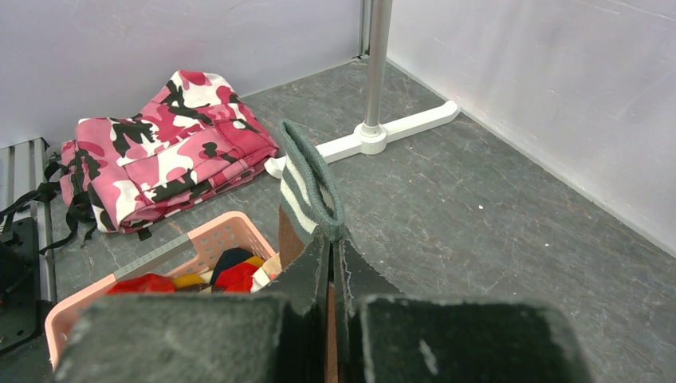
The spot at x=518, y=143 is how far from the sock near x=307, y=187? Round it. Close to 58 cm.
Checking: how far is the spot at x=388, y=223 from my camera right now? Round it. Roughly 50 cm from the viewpoint.
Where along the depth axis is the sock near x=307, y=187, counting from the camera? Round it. 14 cm from the camera.
